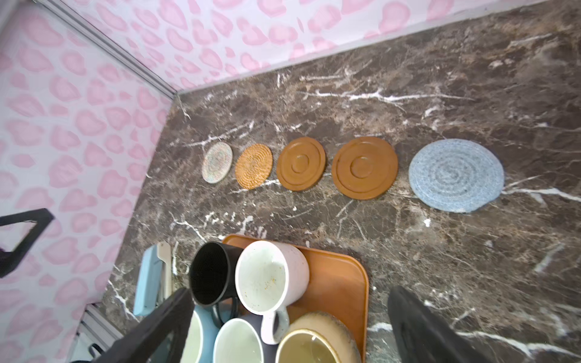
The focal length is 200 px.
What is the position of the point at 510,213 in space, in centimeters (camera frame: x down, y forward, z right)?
(3.7, 25.9, 28.1)

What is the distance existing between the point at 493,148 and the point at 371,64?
0.825ft

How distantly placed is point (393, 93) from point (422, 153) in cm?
12.8

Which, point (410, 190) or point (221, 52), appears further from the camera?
point (221, 52)

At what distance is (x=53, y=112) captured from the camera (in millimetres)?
561

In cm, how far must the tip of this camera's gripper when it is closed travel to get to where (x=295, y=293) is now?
22.1

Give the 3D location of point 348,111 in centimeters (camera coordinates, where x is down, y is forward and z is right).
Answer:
(-13.2, 41.0, 12.0)

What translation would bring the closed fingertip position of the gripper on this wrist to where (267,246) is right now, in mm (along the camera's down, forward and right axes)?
(41, 213, -31)

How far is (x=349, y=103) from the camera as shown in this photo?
414 millimetres

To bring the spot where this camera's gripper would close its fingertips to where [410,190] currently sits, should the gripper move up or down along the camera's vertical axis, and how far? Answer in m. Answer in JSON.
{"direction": "up", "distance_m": 0.038}

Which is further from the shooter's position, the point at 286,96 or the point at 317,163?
the point at 286,96

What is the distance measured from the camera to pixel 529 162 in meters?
0.265

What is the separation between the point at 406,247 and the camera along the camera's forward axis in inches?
11.76

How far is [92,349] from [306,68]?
839mm

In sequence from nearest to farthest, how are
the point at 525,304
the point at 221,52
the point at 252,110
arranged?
the point at 525,304, the point at 252,110, the point at 221,52

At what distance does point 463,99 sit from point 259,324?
0.444 metres

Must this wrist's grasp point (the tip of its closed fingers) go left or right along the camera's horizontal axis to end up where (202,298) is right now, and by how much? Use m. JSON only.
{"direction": "left", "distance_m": 0.137}

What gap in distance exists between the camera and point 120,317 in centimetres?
54.9

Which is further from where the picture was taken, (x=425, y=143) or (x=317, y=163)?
(x=317, y=163)

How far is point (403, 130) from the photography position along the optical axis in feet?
1.146

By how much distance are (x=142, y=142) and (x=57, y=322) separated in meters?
0.554

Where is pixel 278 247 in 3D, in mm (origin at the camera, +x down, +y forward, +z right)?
(88, 291, -15)

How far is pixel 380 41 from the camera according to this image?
42.3 centimetres

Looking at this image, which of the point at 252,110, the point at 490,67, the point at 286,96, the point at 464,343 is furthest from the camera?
the point at 252,110

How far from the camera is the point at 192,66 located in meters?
0.667

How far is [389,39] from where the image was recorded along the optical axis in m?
0.416

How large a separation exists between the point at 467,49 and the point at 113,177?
969 millimetres
